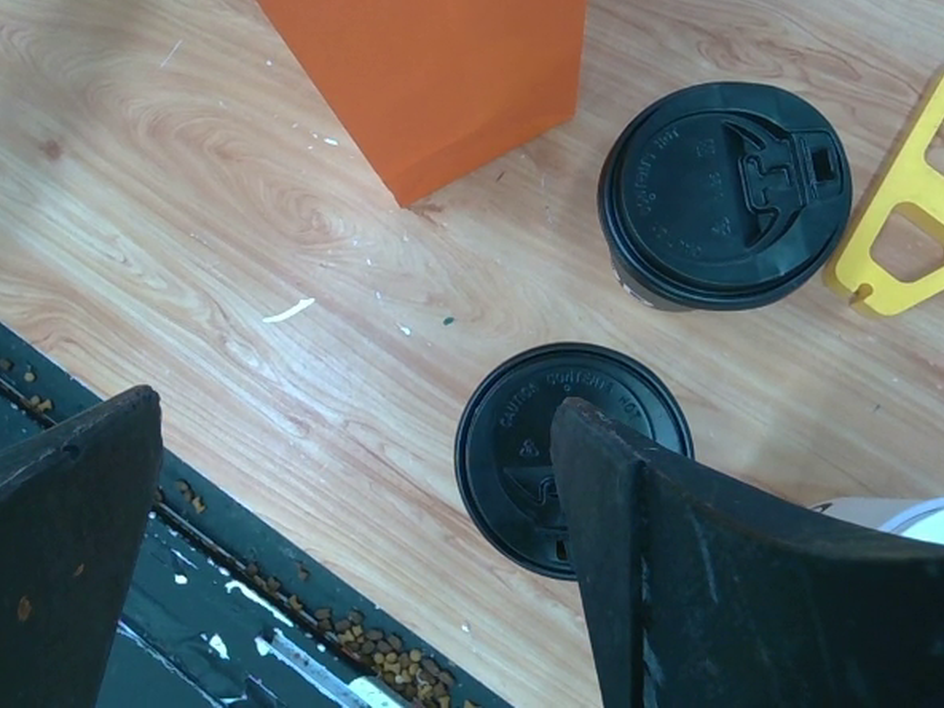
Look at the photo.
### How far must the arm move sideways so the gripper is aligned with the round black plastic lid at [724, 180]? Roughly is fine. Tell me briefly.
It comes to 13 centimetres right.

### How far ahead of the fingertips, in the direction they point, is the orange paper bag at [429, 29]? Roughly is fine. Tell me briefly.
Around 16 centimetres forward.

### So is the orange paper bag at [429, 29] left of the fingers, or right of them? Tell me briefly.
It's right for the orange paper bag at [429, 29].

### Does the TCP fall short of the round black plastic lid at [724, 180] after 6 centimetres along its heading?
Yes.

